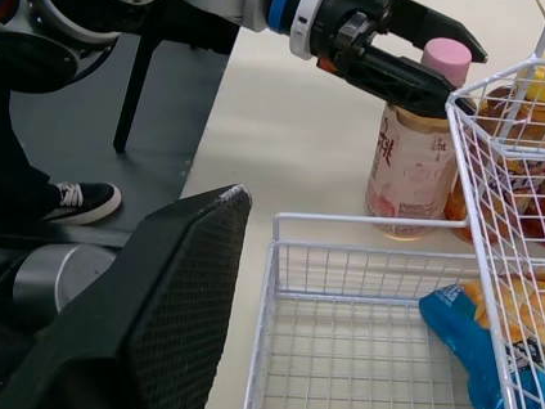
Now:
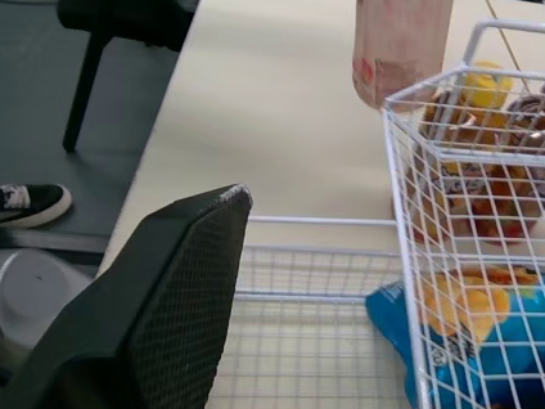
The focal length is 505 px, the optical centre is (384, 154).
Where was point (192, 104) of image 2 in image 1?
[243, 103]
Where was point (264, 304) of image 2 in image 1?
[316, 304]
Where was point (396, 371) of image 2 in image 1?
[453, 376]
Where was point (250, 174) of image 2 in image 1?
[301, 172]
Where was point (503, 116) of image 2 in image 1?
out of view
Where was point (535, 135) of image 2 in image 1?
out of view
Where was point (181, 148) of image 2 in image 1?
[234, 146]
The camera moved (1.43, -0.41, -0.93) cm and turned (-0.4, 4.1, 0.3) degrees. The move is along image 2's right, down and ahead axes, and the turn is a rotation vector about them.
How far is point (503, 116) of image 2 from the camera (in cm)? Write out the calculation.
In image 1: out of view, so can't triangulate
Depth by eye ≈ 34.7 cm
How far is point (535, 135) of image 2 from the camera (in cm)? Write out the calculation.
In image 1: out of view, so can't triangulate
Depth by eye ≈ 35.0 cm
